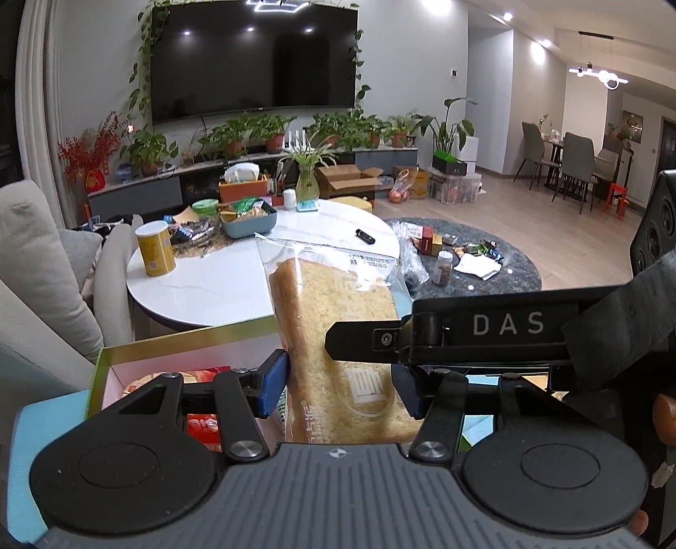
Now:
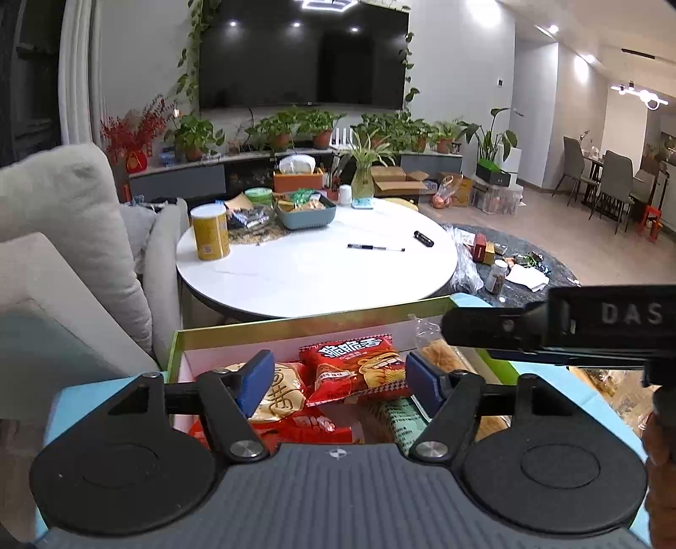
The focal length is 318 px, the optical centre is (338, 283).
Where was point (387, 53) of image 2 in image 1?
[339, 52]
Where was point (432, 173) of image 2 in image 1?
[387, 168]
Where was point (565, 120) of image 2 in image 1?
[523, 106]
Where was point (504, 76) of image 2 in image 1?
[458, 66]
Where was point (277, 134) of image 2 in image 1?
[229, 142]
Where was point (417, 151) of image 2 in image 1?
[371, 147]
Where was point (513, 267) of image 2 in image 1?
[463, 257]
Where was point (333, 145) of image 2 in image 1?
[286, 148]
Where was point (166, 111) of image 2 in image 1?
[120, 127]
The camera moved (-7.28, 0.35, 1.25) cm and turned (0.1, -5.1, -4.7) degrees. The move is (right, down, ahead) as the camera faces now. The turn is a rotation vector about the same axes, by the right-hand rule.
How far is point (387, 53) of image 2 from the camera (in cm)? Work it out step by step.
Same point in image 1: (339, 52)
Lens distortion: too large to triangulate
Depth by eye ≈ 199.3 cm
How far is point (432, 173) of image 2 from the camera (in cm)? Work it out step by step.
Same point in image 1: (387, 168)
Lens distortion: too large to triangulate
Depth by eye ≈ 246.6 cm
